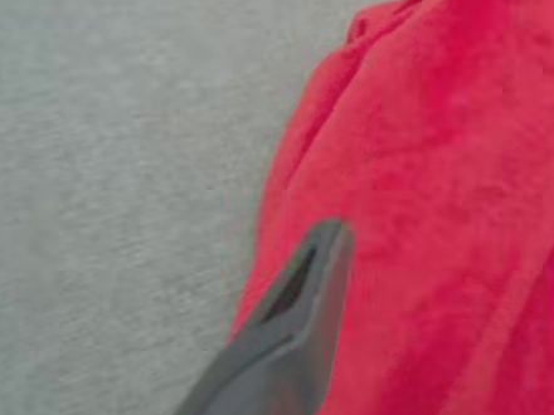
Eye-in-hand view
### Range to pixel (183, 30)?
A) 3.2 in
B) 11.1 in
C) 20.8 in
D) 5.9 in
B

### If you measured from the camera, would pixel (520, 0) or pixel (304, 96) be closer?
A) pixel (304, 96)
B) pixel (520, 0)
B

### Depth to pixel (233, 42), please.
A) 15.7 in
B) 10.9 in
B

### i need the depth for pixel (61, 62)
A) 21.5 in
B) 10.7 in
B

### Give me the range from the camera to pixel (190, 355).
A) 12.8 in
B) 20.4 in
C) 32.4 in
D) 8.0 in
D

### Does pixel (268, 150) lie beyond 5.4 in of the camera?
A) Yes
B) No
A

